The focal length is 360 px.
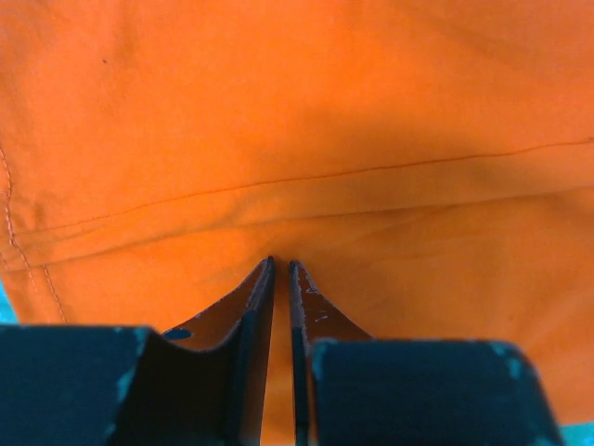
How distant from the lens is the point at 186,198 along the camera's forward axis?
0.144 meters

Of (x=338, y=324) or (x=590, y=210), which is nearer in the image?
(x=338, y=324)

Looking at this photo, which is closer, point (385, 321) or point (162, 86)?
point (162, 86)

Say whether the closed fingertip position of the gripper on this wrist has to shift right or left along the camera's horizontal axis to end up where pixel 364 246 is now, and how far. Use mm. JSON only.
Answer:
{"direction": "right", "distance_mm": 34}

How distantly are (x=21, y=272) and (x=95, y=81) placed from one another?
3.46 inches

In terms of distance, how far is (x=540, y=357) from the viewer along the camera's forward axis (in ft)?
0.509

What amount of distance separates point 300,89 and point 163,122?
5.3cm

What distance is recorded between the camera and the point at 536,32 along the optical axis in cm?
12.5

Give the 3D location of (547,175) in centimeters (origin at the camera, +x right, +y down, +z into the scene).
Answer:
(9.6, -1.9, 13.7)

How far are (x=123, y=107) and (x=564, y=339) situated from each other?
20.2 centimetres

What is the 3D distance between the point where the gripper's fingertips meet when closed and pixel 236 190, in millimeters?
37

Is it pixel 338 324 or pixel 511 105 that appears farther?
pixel 511 105

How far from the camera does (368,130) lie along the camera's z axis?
135 mm

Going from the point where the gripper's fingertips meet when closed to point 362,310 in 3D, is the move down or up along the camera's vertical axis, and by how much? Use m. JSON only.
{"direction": "down", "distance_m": 0.018}

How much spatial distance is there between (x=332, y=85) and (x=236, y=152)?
0.044 metres

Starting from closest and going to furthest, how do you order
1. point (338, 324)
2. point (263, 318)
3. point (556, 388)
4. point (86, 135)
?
point (338, 324)
point (263, 318)
point (86, 135)
point (556, 388)

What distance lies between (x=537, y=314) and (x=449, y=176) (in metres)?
0.071

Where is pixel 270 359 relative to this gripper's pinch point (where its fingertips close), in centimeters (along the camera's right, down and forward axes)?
(-0.5, 4.2, 1.2)

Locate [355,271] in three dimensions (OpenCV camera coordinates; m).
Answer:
(0.024, 0.019, 0.150)

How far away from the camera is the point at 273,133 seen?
0.448ft

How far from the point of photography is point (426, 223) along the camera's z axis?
0.144 m

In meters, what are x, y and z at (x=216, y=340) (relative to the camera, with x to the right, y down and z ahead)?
(-0.015, 0.022, 0.070)

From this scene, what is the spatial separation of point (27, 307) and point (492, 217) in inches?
7.87

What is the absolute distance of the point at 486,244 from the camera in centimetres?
14.5

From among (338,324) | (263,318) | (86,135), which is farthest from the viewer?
(86,135)

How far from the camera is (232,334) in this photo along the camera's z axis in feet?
0.246

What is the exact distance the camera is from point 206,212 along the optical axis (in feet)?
0.474
